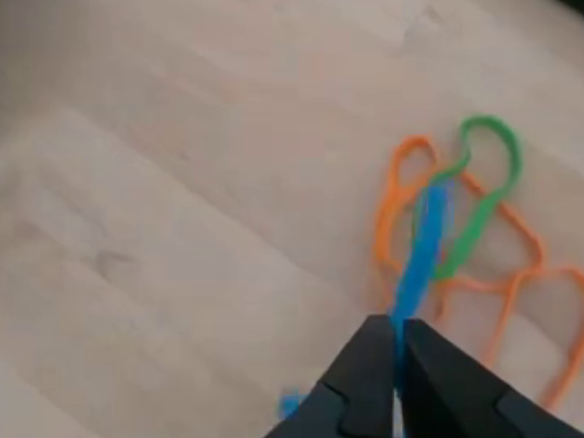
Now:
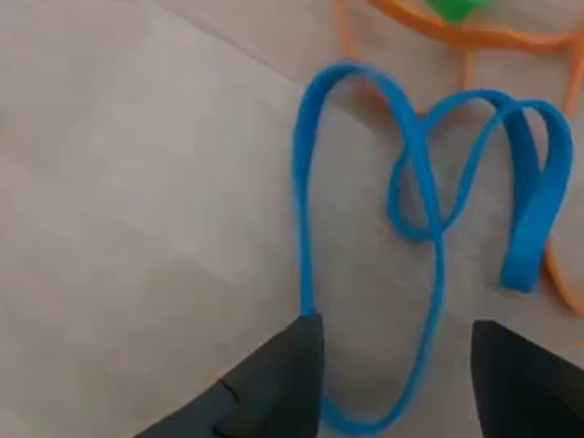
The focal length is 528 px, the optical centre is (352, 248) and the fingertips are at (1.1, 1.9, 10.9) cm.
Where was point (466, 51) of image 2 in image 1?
[444, 290]
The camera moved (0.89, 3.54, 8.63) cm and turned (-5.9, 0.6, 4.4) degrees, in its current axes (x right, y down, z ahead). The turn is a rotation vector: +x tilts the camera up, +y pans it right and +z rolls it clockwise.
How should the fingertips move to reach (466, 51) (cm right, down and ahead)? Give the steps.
Same point in image 1: (444, 290)
Lens distortion: small
With the camera's turn undone = (444, 290) rotated by (5.9, -0.6, -4.4) degrees = (439, 229)
Disparity in y = 229 − 51 = 178 px
Pixels from centre = 229 − 248 = -19 px
Depth = (focal length × move down − pixels from centre × move ahead) / disparity = (528 × 3.54 − (-19) × 8.63) / 178 = (1869.12 − (-163.97)) / 178 = 2033.09 / 178 = 11.4 cm
Right of the camera = (x − centre x) × depth / focal length = (466 − 352) × 11.4 / 528 = 2.5 cm
Down from the camera = (y − centre y) × depth / focal length = (51 − 248) × 11.4 / 528 = -4.3 cm
Offset = (right, down, depth) − fingertips = (2.5, -4.3, 11.4) − (1.1, 1.9, 10.9) = (1.4, -6.2, 0.5) cm
Between the fingers? no
